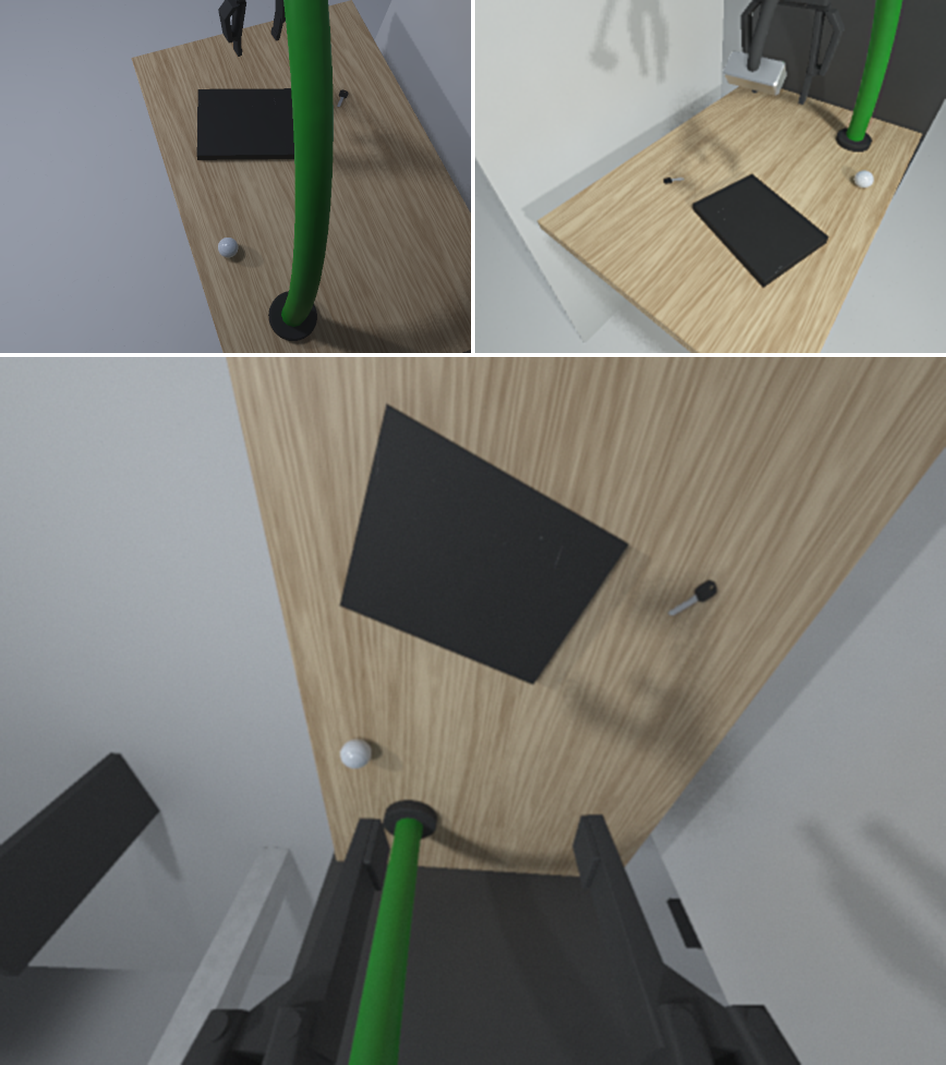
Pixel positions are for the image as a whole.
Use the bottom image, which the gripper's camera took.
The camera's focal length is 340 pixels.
Input: Guess how far the box seen at x=471, y=553 is from the lens. (in cm) Round it. Tell me briefly.
Output: 31 centimeters.
Input: Of the key seen at x=697, y=597 and point x=124, y=611, which one is farther from the camera? Tell me briefly.
Output: Point x=124, y=611 is the farther one.
Input: Can you tell how much farther the camera is from the ball seen at x=355, y=754 than from point x=744, y=581 in cm? Round it. Tell me briefly.
Output: The gap is 10 centimeters.
Input: Tell me the distance from the viewpoint to point x=751, y=887. (in cm) Round it. Tell me briefly.
Output: The camera is 57 centimeters from point x=751, y=887.
Input: In this picture, how far from the camera is point x=467, y=609 in cm? Round it. Tell me briefly.
Output: The camera is 34 centimeters from point x=467, y=609.
